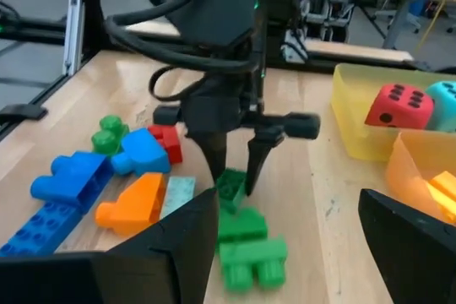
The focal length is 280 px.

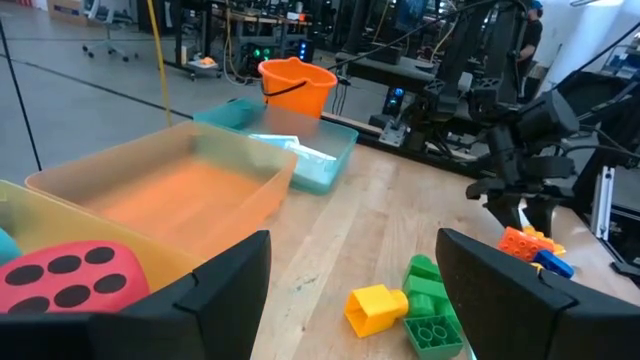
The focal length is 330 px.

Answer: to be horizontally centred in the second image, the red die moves right.
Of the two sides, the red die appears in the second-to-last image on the right.
